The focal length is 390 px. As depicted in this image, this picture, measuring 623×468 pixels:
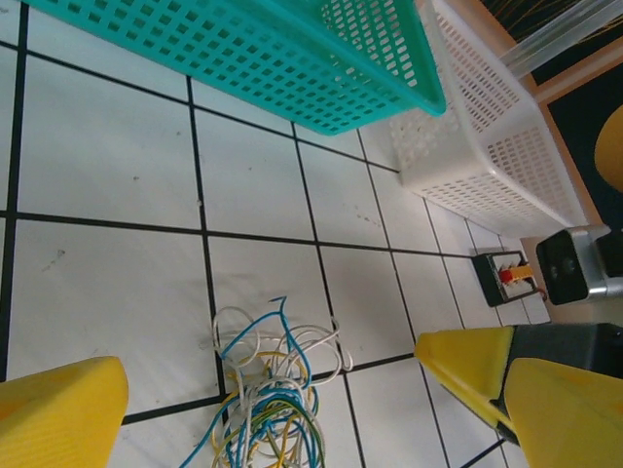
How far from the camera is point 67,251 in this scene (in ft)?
0.62

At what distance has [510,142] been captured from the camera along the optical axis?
26.09 inches

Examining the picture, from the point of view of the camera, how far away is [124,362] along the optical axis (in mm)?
189

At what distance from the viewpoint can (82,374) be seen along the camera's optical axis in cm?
8.0

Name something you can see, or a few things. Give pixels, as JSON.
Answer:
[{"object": "cables", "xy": [268, 391]}]

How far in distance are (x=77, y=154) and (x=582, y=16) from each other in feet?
2.67

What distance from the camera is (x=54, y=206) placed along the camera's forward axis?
0.637ft

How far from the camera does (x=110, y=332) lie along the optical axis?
0.19 metres

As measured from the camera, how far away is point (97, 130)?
224 millimetres

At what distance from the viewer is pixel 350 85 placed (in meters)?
0.29

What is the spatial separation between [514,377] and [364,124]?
0.29 m

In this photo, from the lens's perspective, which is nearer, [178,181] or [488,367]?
[488,367]

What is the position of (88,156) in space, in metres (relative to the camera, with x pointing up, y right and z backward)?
(0.045, -0.125, -0.215)

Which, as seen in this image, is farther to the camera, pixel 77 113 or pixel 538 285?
pixel 538 285

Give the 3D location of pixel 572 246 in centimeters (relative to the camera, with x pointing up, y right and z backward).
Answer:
(-0.6, 14.8, -21.5)

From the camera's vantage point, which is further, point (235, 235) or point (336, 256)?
point (336, 256)

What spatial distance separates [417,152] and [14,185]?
1.165 ft

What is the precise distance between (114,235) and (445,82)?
0.33m
